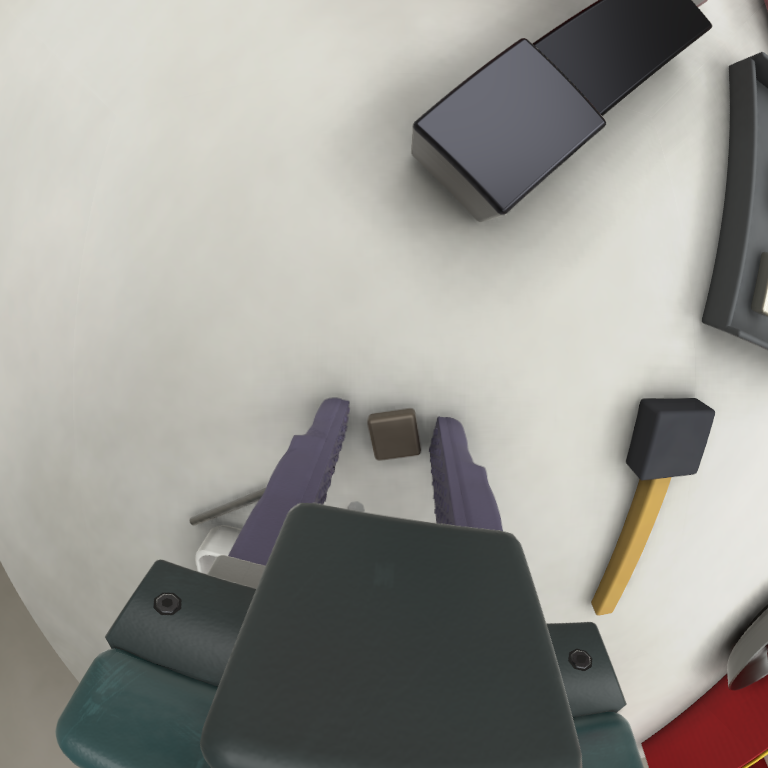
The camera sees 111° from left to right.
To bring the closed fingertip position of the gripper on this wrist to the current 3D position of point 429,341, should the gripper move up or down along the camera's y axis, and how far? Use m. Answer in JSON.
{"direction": "up", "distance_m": 0.034}

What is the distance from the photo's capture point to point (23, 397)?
17.8 cm

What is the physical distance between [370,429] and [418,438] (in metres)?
0.020

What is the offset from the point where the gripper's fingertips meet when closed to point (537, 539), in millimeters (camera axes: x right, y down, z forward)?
(78, 64, 18)

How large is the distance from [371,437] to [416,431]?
1.9 centimetres

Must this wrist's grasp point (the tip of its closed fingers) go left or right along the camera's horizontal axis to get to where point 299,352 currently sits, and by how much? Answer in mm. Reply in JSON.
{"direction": "left", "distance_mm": 37}

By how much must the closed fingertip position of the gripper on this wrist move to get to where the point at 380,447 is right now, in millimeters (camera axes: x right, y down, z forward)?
(-4, 9, -5)

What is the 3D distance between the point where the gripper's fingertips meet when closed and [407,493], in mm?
36

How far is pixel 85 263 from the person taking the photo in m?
0.149

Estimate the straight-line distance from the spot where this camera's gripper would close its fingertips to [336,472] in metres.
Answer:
0.035

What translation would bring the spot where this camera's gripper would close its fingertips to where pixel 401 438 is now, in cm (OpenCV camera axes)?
(0.4, 0.5, -0.7)

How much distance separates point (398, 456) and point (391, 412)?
0.019m

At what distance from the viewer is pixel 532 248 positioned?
140 mm

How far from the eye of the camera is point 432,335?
154 mm

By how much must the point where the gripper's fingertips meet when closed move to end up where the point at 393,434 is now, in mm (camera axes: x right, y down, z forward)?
(1, 3, -8)

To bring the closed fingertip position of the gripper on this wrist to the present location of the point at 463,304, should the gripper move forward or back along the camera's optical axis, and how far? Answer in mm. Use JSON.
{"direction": "back", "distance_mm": 19}

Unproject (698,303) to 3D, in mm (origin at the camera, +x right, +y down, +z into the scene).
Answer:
(145, -37, 140)

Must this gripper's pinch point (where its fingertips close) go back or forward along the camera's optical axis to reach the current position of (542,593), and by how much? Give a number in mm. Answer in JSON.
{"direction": "forward", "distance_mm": 33}

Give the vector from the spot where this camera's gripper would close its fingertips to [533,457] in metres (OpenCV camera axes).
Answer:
(0.065, 0.016, 0.002)

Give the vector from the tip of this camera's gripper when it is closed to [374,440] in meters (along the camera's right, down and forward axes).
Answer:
(-0.007, 0.005, -0.006)
